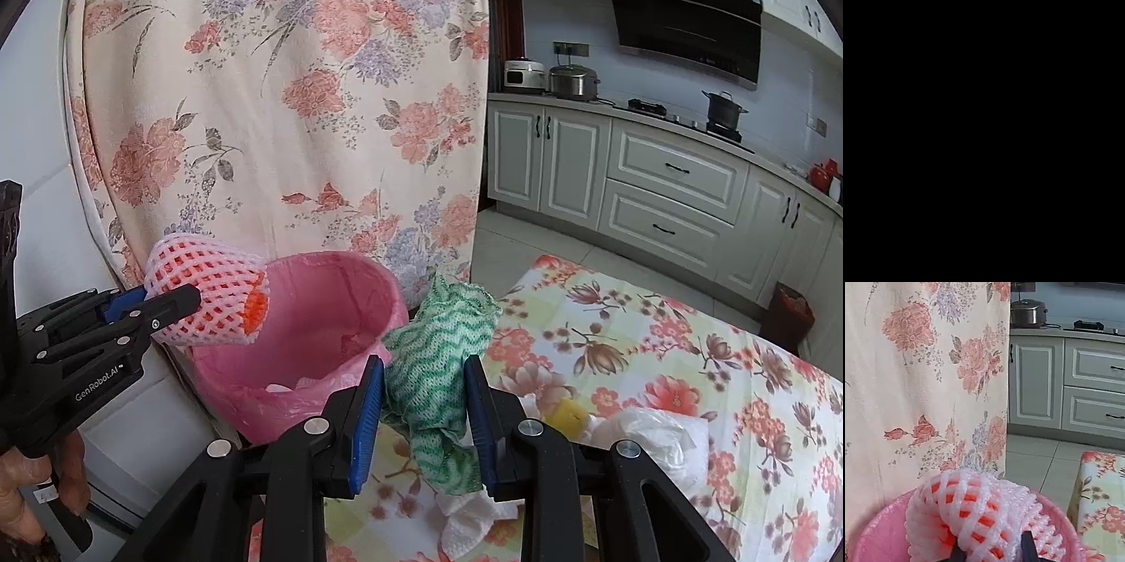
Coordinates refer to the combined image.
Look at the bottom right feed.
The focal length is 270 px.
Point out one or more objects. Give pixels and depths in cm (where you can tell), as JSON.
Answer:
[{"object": "white foam fruit net", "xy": [972, 523]}, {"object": "pink-lined trash bin", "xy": [880, 559], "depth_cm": 28.0}]

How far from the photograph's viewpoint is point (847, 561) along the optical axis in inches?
9.54

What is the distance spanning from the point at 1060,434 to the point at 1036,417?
21.1cm

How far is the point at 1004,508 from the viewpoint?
114 millimetres

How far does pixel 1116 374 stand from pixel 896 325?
5.196ft

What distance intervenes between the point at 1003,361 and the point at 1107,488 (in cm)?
39.9

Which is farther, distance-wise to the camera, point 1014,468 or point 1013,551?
point 1014,468

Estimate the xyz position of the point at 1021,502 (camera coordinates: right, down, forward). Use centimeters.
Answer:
(1.7, 3.8, 12.7)

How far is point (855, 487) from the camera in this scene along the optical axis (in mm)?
299

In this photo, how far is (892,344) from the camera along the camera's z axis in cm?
33.9

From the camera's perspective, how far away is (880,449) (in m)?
0.340

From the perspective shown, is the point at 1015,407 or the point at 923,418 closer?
the point at 923,418

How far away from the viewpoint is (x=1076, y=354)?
1.655 metres

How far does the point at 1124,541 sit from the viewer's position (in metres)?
0.319

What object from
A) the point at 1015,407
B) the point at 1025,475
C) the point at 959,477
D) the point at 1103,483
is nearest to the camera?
the point at 959,477

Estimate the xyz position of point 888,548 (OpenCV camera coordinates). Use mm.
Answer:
(-124, 154, 300)

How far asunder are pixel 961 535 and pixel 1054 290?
2305 mm

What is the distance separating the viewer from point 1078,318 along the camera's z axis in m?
2.017
